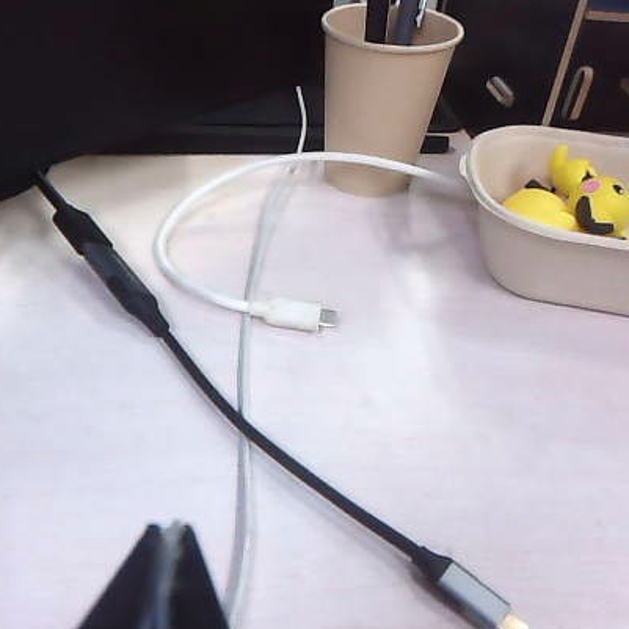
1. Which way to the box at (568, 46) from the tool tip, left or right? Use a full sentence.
Aligning the TCP with the box at (568, 46) requires a shift to the right.
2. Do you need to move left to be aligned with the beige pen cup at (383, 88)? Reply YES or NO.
NO
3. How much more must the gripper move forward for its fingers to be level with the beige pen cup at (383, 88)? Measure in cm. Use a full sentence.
In the gripper's forward direction, the gap from the tips to the beige pen cup at (383, 88) measures 30.2 cm.
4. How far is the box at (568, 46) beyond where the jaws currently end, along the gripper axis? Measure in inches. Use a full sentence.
The forward offset of the box at (568, 46) from the gripper's fingertips along the tool axis is 11.9 in.
